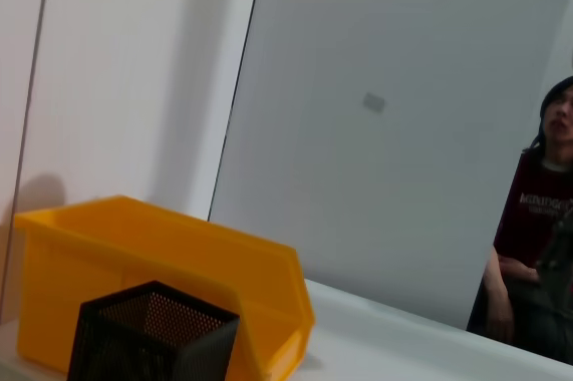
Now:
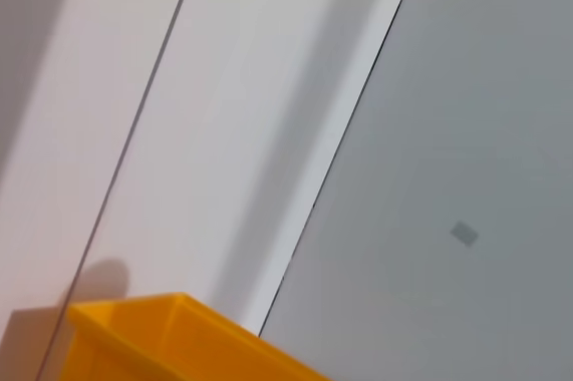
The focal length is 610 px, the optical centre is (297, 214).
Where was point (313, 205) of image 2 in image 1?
[231, 100]
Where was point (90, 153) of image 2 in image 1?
[0, 72]
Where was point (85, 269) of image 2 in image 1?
[22, 185]
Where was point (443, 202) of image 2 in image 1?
[349, 75]
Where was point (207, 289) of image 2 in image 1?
[144, 193]
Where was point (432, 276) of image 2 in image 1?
[351, 146]
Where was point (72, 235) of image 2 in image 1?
[2, 153]
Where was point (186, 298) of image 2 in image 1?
[124, 198]
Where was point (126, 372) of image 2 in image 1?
[83, 259]
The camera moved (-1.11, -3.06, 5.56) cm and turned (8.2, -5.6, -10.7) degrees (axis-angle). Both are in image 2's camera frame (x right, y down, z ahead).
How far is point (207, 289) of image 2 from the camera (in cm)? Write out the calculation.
Match in image 1: (144, 193)
Lens distortion: small
Corrected for the turn = (144, 193) rotated by (-8.2, 5.6, 10.7) degrees = (204, 258)
Disparity in y = 258 - 289 = -31 px
Pixels from centre = 258 - 214 = 44 px
Depth = (focal length * move down - pixels from centre * move ahead) / disparity = (610 * (-3.06) - 44 * 5.56) / (-31) = (-1866.6 - 244.64) / (-31) = -2111.24 / (-31) = 68.1 cm
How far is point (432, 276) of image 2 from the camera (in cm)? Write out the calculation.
Match in image 1: (351, 146)
Lens distortion: small
Corrected for the turn = (351, 146) rotated by (-8.2, 5.6, 10.7) degrees = (415, 250)
Disparity in y = 250 - 276 = -26 px
Pixels from centre = 250 - 214 = 36 px
Depth = (focal length * move down - pixels from centre * move ahead) / disparity = (610 * (-3.06) - 36 * 5.56) / (-26) = (-1866.6 - 200.16) / (-26) = -2066.76 / (-26) = 79.5 cm
